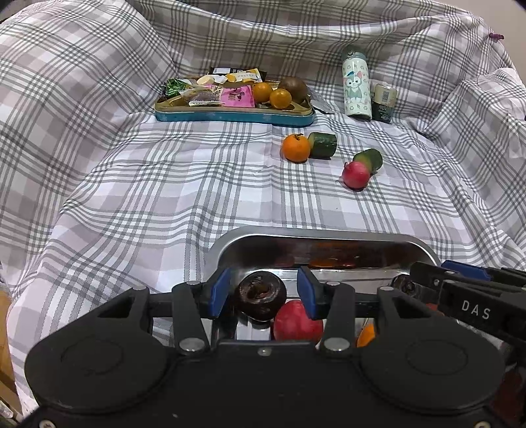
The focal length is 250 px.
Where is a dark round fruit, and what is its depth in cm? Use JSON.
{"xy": [260, 295], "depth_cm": 19.2}
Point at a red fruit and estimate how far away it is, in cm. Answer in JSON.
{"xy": [355, 174], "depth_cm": 29.5}
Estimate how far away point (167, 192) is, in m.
0.27
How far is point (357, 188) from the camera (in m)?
0.31
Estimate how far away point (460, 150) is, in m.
0.42
